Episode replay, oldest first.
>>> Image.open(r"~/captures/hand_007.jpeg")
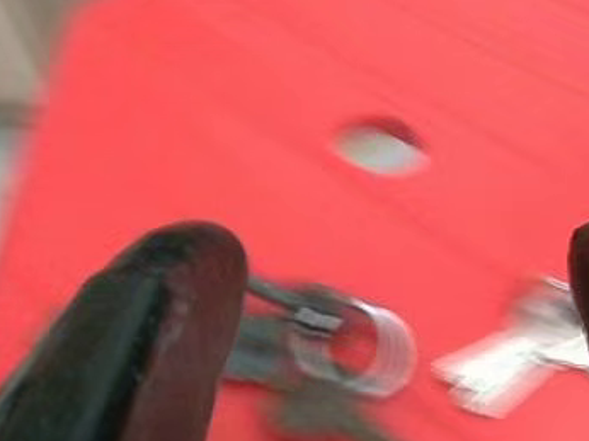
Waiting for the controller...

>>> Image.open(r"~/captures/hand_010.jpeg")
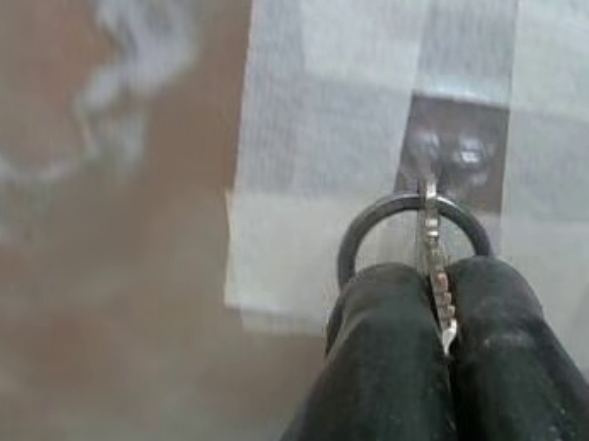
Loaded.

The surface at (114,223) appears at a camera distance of 153mm.
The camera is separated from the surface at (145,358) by 165mm.
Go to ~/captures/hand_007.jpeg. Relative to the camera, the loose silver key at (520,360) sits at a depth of 188mm.
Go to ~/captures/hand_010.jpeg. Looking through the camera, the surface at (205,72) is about 139mm away.
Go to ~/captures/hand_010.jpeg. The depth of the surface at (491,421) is 61mm.
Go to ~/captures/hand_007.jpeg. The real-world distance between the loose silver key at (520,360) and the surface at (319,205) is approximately 85mm.
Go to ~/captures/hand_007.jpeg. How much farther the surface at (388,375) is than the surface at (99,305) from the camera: 117mm.
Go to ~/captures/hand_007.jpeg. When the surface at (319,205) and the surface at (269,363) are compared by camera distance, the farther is the surface at (319,205).
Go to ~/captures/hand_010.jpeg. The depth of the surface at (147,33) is 137mm.
